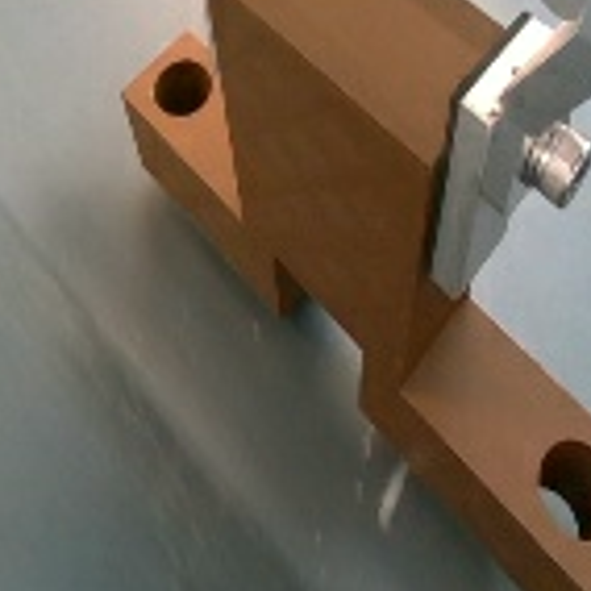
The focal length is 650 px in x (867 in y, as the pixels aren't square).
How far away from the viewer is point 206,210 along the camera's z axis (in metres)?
0.22

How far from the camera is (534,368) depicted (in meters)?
0.17

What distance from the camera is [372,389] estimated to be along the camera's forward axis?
7.32 inches

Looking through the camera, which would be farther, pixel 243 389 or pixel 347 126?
pixel 243 389

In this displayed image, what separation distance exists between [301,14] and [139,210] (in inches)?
5.18

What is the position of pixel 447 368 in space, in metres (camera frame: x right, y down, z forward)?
(0.041, 0.015, 0.176)

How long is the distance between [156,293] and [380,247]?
114 mm

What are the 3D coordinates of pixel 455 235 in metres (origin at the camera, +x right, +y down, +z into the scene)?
(0.031, -0.009, 0.124)

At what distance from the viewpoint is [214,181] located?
8.06 inches

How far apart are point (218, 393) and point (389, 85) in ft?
0.39

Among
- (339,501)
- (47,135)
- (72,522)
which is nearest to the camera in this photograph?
(72,522)

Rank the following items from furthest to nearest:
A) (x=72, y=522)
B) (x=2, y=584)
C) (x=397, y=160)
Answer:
(x=72, y=522), (x=2, y=584), (x=397, y=160)

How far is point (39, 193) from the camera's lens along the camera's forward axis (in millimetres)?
249

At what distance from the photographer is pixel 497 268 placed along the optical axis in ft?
0.76

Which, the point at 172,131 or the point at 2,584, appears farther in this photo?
the point at 172,131

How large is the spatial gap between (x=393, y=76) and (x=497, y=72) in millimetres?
21

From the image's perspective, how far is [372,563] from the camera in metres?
0.20

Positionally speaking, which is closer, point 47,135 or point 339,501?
point 339,501

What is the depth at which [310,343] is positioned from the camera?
0.22 m

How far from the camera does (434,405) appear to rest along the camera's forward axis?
172mm

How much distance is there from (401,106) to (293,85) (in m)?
0.03

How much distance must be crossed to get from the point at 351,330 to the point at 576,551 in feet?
0.23

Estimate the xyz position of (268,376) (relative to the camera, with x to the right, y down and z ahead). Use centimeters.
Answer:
(-0.9, 2.0, 21.8)
